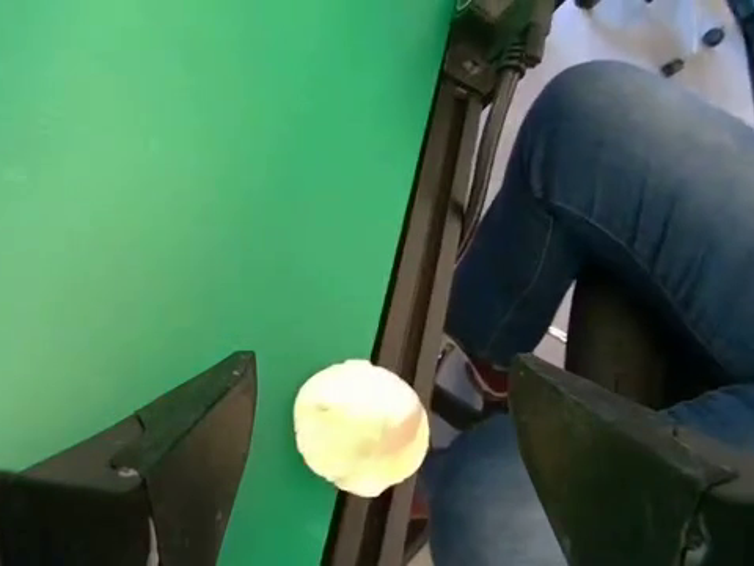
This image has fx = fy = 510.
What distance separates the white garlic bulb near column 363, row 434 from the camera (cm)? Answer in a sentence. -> In camera coordinates, the white garlic bulb near column 363, row 434 has a depth of 12.0 cm.
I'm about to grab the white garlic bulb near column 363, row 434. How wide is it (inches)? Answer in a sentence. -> A grasp on the white garlic bulb near column 363, row 434 requires a jaw opening of about 1.2 in.
